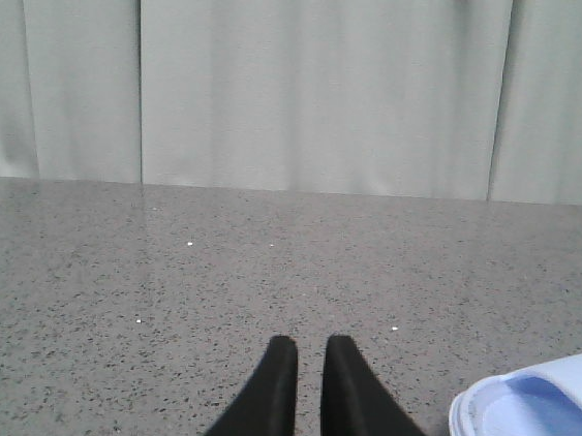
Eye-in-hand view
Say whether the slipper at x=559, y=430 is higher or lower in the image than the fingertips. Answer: lower
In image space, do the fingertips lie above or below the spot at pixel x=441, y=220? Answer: below
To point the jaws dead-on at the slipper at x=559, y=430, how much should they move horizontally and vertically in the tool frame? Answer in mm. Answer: 112 to the right / 94 down
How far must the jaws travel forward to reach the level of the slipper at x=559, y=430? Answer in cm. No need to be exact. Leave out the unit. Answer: 8
